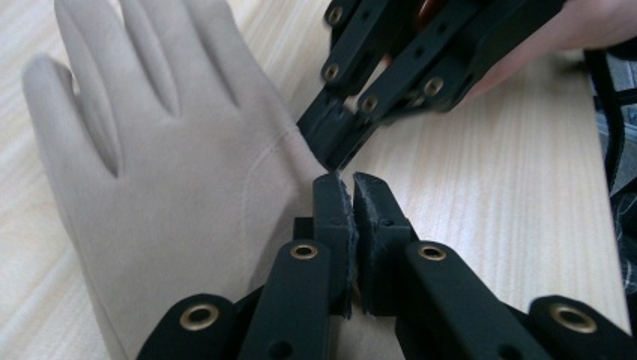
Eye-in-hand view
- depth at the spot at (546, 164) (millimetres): 181
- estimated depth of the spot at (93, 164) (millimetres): 129
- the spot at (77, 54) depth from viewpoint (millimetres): 166
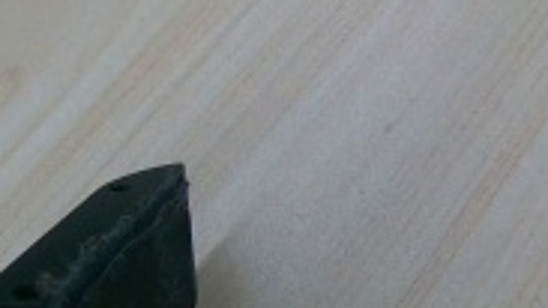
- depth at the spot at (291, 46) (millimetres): 129
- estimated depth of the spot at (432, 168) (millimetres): 112
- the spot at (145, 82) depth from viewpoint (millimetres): 130
